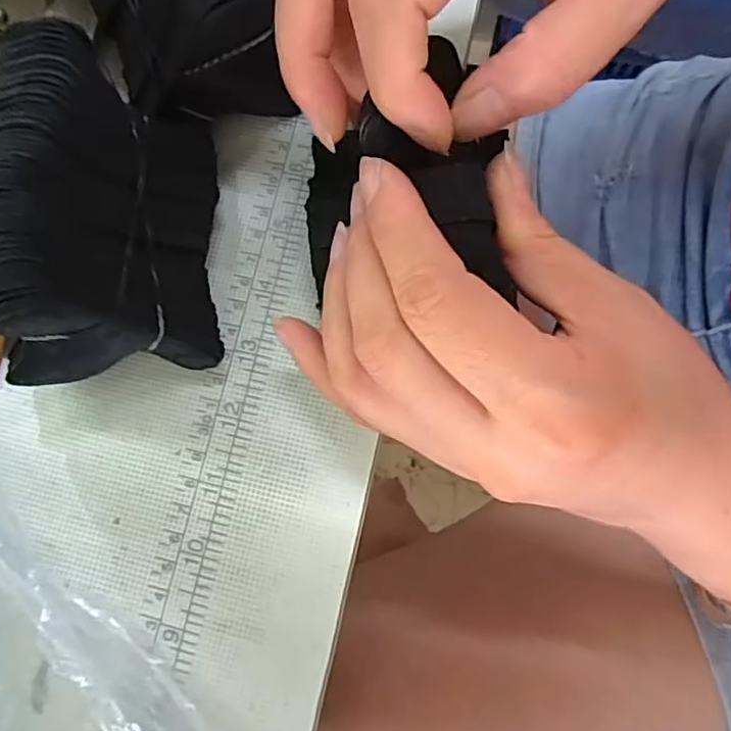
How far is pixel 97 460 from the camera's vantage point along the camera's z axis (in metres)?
0.225

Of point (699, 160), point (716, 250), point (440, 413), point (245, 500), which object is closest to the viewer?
point (440, 413)

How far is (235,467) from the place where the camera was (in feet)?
0.736

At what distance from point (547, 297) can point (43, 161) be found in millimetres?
151

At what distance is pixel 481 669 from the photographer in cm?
33.1

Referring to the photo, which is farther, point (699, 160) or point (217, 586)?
point (699, 160)

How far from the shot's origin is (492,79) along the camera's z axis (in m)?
0.159

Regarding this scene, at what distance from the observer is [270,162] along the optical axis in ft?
0.793

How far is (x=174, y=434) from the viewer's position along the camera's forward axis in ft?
0.742

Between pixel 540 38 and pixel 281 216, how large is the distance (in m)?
0.118

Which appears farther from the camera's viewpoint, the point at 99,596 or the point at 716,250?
the point at 716,250

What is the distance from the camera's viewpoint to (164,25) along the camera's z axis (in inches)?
7.48

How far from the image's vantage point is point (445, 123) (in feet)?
0.518

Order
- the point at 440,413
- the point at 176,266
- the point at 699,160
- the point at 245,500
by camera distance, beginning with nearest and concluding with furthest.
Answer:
the point at 440,413, the point at 176,266, the point at 245,500, the point at 699,160

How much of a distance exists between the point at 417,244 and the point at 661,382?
2.76 inches

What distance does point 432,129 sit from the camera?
15.7cm

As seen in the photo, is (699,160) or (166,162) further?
(699,160)

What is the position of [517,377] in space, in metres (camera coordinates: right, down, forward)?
(0.034, 0.002, 0.141)

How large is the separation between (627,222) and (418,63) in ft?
1.014

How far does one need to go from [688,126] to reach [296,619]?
0.398 m

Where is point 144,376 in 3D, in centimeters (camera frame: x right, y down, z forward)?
(-8.6, 0.4, 22.8)

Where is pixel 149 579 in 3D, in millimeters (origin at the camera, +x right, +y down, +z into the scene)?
(-78, 77, 219)

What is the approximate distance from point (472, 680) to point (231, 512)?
0.610ft
